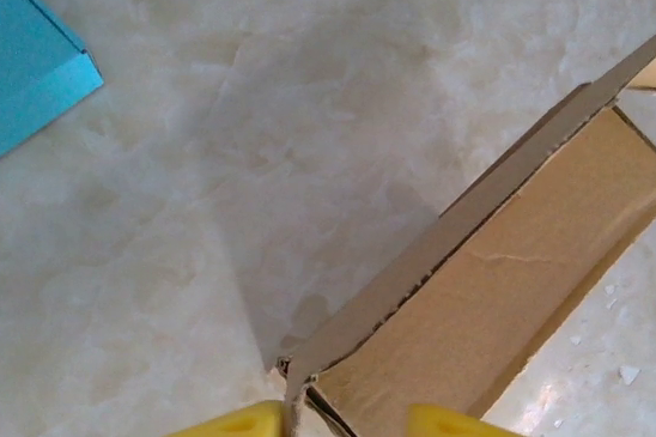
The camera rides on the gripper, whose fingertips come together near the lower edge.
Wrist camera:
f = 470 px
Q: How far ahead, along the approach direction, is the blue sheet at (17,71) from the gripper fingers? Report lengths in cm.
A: About 20.9 cm.
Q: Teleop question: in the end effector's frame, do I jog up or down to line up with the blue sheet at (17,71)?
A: Up.
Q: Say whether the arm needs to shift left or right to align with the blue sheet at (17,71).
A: Left.
